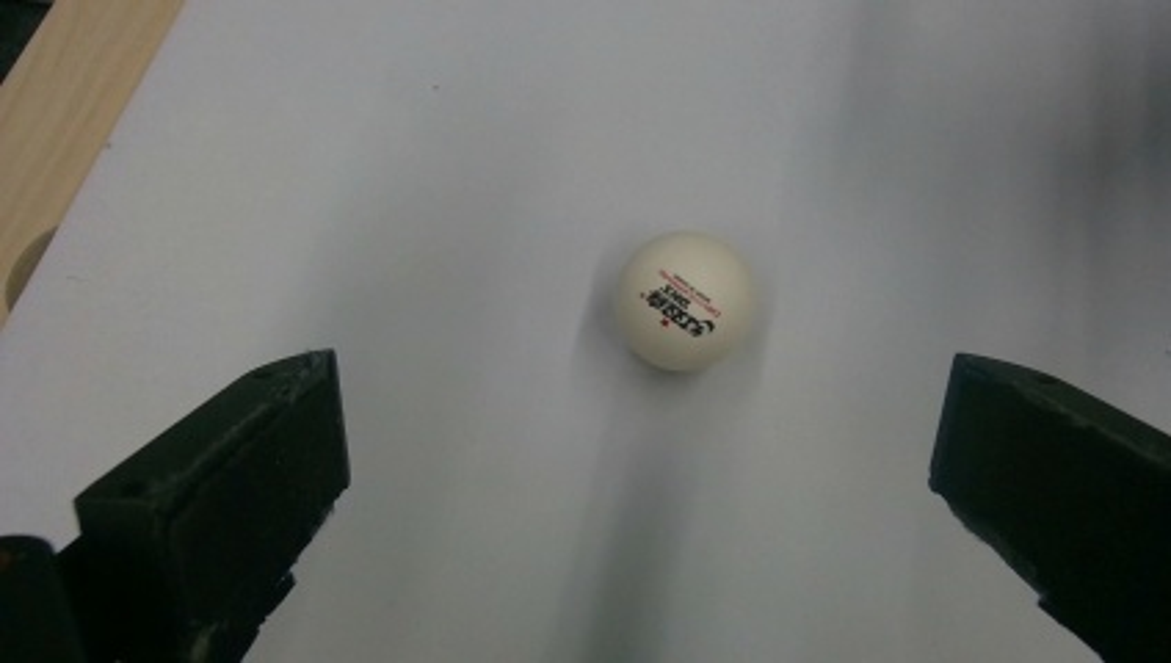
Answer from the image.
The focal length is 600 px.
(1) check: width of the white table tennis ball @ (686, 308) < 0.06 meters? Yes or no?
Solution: yes
